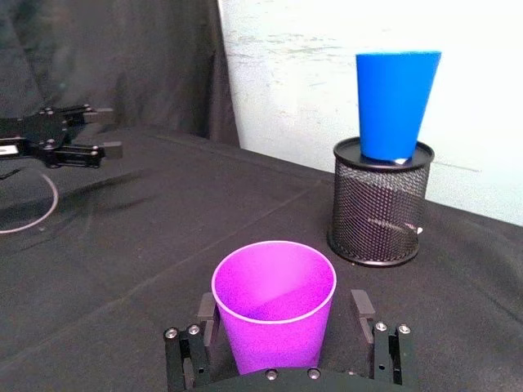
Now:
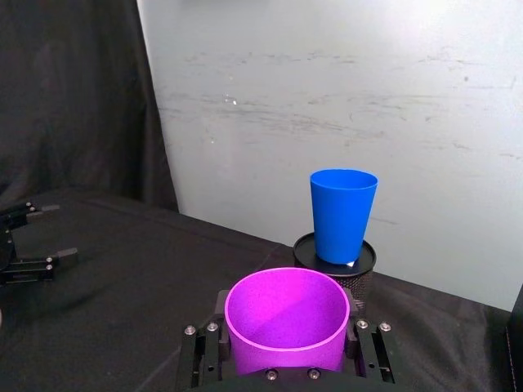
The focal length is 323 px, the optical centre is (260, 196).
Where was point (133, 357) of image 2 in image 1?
[164, 248]
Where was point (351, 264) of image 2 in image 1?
[401, 161]
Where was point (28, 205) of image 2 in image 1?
[85, 106]
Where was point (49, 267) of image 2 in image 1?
[94, 153]
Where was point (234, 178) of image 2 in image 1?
[297, 125]
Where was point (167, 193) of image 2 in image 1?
[231, 142]
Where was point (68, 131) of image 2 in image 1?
[141, 71]
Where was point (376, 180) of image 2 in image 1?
[440, 52]
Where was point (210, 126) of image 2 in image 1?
[276, 69]
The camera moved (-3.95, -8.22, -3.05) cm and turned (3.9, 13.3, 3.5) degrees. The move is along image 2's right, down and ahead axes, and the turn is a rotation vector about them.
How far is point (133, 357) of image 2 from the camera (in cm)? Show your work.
Match in image 1: (164, 248)
Lens distortion: small
With the camera's turn undone = (164, 248) rotated by (-3.9, -13.3, -3.5) degrees = (77, 287)
Disparity in y = 287 - 357 = -70 px
Pixels from centre = 287 - 196 = 91 px
Depth = (focal length · move down - pixels from centre · move ahead) / disparity = (323 · (-8.22) - 91 · (-3.05)) / (-70) = (-2655.06 - (-277.55)) / (-70) = -2377.51 / (-70) = 34.0 cm
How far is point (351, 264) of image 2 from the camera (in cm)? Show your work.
Match in image 1: (401, 161)
Lens distortion: small
With the camera's turn undone = (401, 161) rotated by (-3.9, -13.3, -3.5) degrees = (317, 179)
Disparity in y = 179 - 264 = -85 px
Pixels from centre = 179 - 196 = -17 px
Depth = (focal length · move down - pixels from centre · move ahead) / disparity = (323 · (-8.22) - (-17) · (-3.05)) / (-85) = (-2655.06 - 51.85) / (-85) = -2706.91 / (-85) = 31.8 cm
